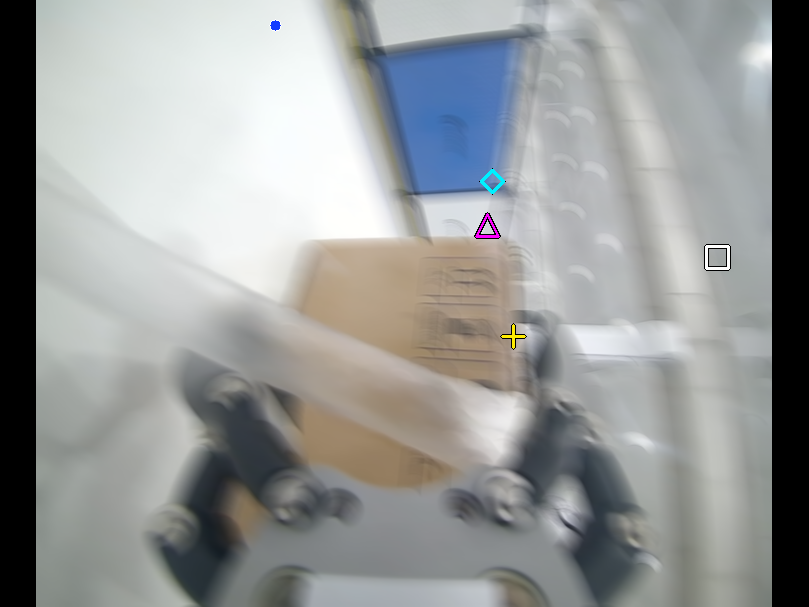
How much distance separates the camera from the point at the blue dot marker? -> approximately 18.5 centimetres
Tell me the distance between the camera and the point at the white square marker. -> approximately 427.6 centimetres
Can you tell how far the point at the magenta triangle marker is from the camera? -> approximately 352.7 centimetres
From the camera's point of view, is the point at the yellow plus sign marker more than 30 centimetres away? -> no
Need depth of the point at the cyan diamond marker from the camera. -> approximately 287.6 centimetres
